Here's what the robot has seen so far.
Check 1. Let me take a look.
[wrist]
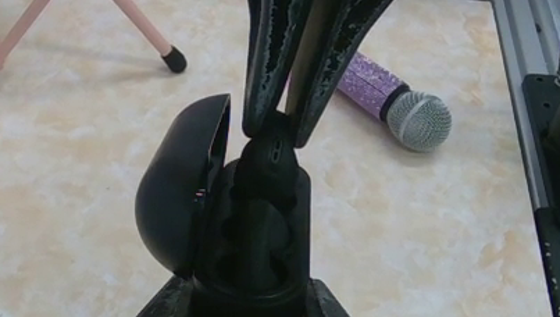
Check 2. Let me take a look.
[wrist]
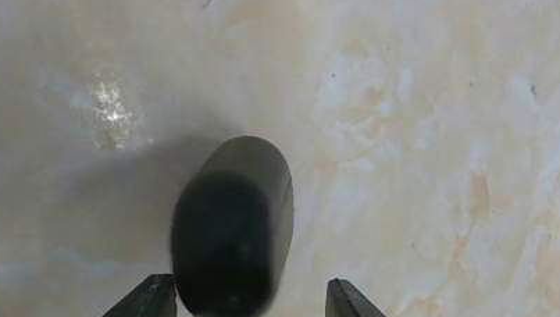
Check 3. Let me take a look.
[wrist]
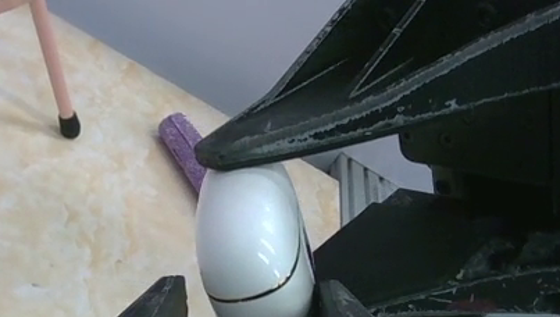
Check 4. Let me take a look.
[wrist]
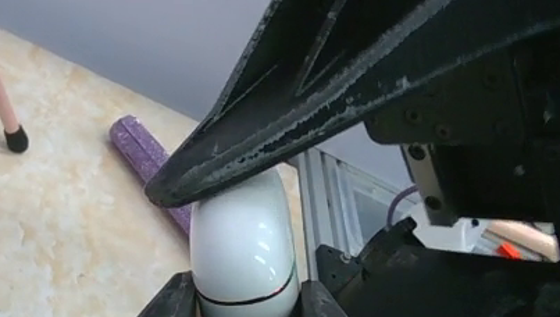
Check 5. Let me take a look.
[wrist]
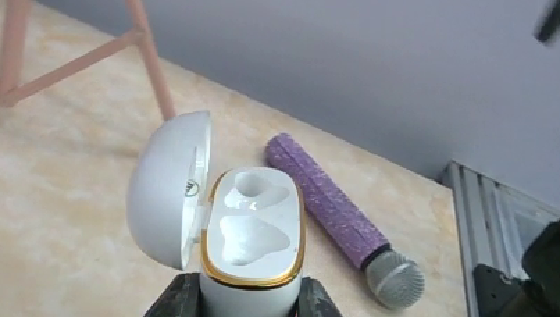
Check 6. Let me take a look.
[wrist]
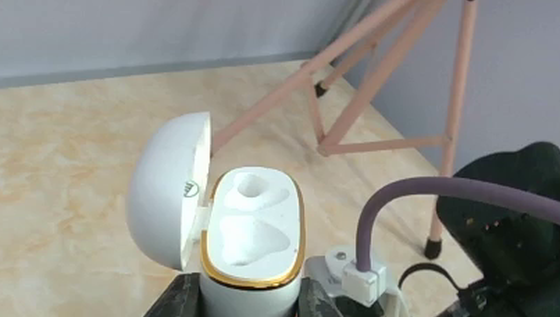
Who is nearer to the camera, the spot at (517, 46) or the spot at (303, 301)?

The spot at (303, 301)

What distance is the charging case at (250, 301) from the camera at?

Roughly 12.0 centimetres

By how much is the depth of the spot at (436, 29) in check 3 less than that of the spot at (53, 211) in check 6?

33.4 centimetres

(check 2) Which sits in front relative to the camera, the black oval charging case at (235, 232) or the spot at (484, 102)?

The black oval charging case at (235, 232)

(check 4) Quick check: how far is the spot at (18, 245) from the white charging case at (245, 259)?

Roughly 43.4 centimetres

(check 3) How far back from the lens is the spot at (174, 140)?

Roughly 65.8 centimetres

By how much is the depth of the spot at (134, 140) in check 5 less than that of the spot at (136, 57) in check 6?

11.2 centimetres

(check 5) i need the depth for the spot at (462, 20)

Roughly 77.0 centimetres

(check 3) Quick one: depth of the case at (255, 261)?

Roughly 12.4 centimetres

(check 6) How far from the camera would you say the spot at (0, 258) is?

Roughly 44.4 centimetres

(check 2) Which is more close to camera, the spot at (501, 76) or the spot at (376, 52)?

The spot at (376, 52)

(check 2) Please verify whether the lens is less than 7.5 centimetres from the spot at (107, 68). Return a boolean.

False

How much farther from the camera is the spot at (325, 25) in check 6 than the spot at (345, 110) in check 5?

16.3 centimetres

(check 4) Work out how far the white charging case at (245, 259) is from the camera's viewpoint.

Roughly 12.0 centimetres

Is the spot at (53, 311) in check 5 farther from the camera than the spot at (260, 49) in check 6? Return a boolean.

False

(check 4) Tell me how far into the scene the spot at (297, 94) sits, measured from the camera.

Roughly 13.3 centimetres

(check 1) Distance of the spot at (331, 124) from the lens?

Roughly 58.7 centimetres

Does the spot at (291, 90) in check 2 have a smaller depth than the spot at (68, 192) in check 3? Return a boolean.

True

